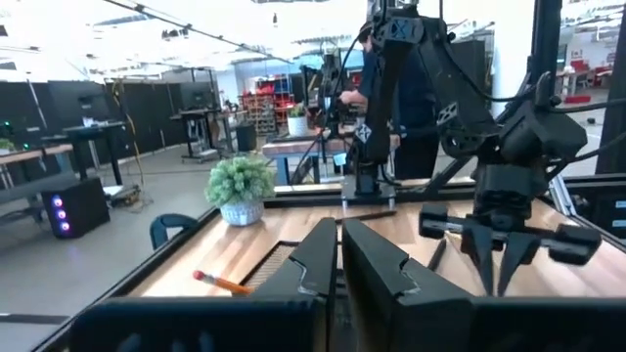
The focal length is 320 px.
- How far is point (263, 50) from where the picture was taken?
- 463.5 cm
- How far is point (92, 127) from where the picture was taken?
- 360.9 cm
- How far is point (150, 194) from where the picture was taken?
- 423.5 cm
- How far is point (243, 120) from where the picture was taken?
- 490.2 cm
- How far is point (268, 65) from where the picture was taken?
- 473.1 cm
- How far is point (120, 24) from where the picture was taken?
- 438.4 cm
